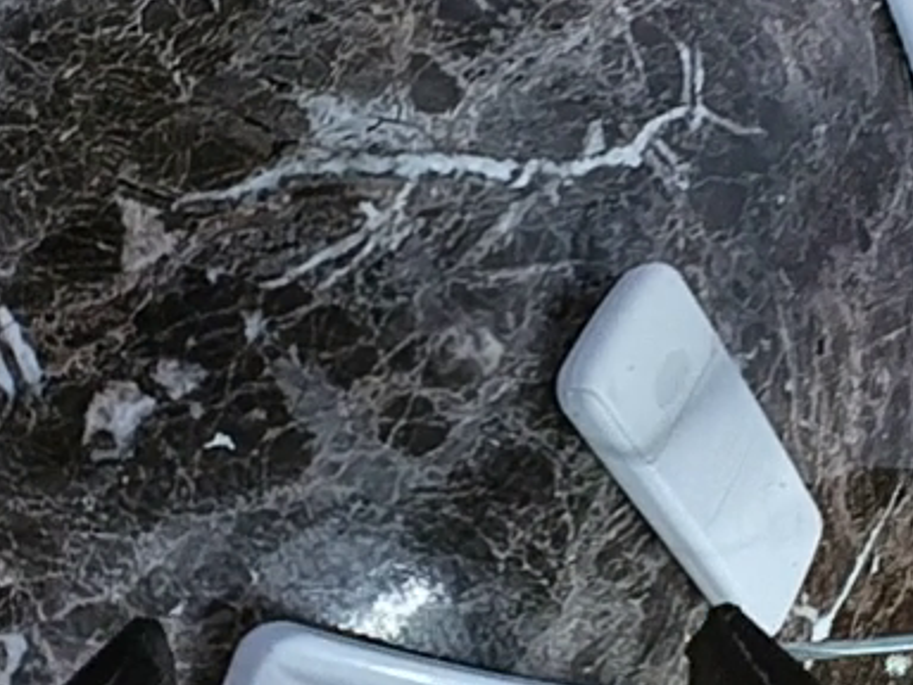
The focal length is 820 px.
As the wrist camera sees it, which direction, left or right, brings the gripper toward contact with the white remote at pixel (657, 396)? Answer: Right
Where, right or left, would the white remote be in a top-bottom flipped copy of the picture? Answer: Right
